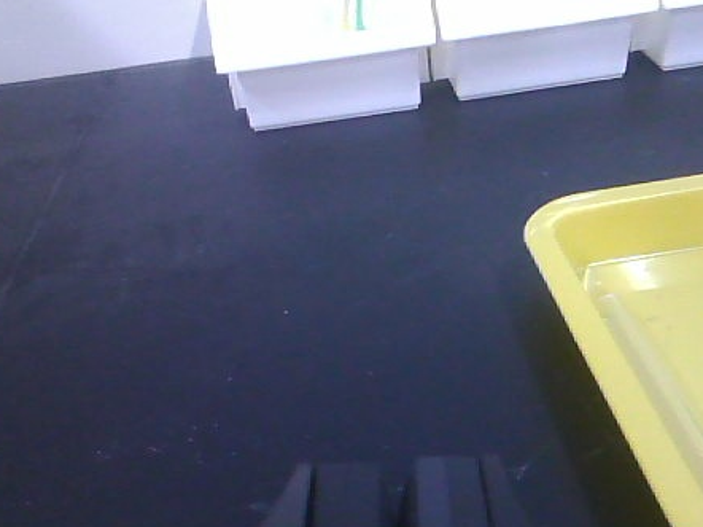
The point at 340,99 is 1.7 centimeters above the table.
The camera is 22.5 centimeters above the table.
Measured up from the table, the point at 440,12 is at 7.0 centimeters.
